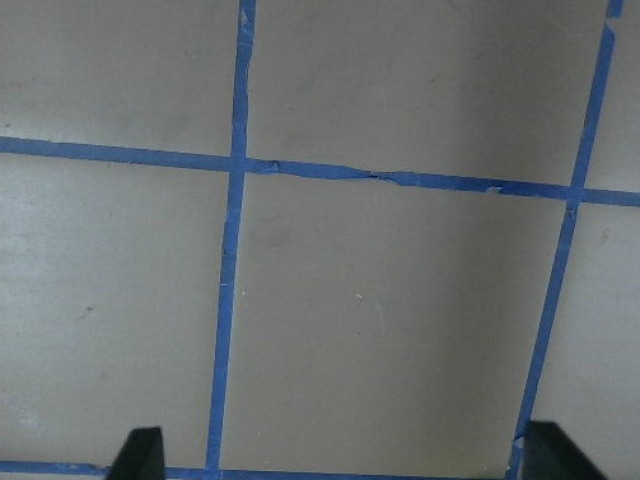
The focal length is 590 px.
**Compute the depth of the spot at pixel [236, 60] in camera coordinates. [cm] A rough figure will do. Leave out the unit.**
37

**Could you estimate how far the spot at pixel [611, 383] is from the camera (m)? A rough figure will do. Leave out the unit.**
0.47

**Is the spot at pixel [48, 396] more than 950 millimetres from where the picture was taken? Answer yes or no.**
No.

